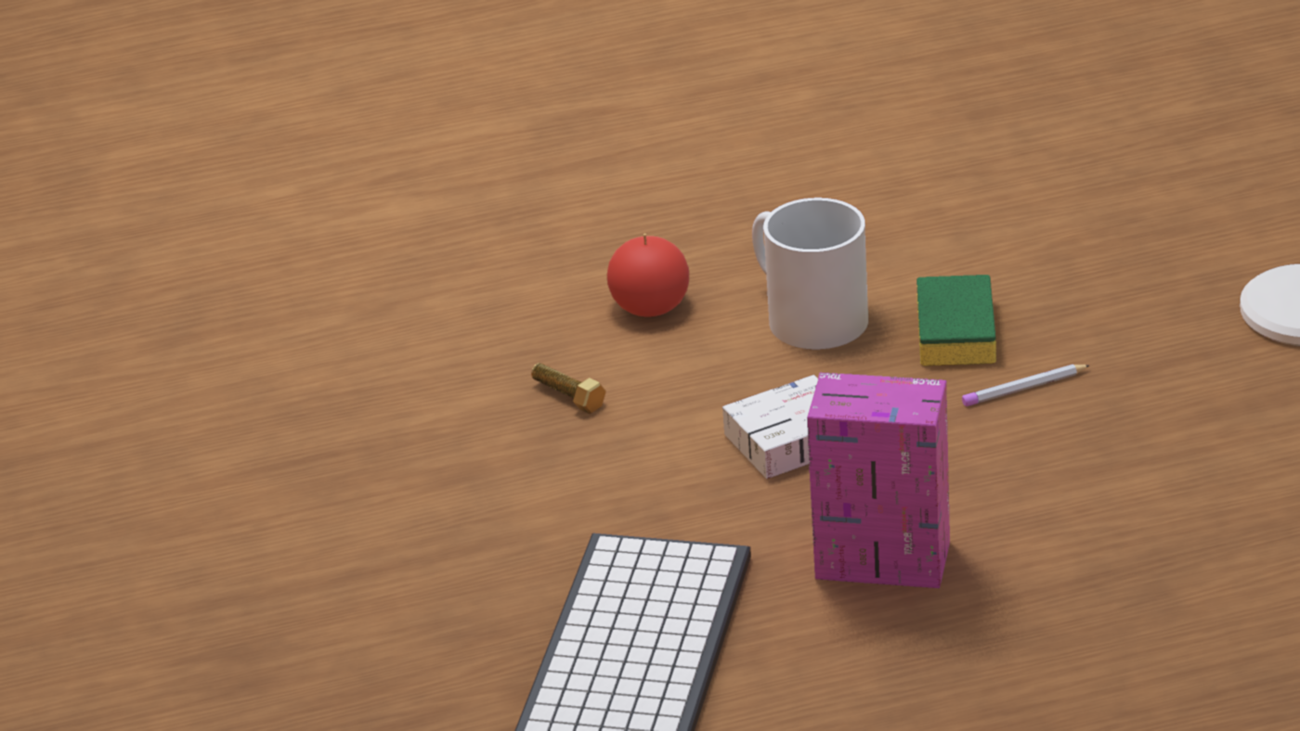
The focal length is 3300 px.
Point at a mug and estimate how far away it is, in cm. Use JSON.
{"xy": [813, 272], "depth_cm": 282.2}
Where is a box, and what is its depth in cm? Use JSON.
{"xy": [773, 427], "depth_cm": 272.3}
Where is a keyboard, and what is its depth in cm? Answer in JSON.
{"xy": [637, 636], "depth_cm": 252.8}
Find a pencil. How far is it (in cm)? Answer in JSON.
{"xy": [1021, 384], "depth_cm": 278.8}
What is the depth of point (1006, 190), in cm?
306.1
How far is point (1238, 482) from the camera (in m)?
2.67
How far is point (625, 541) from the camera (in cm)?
262.9
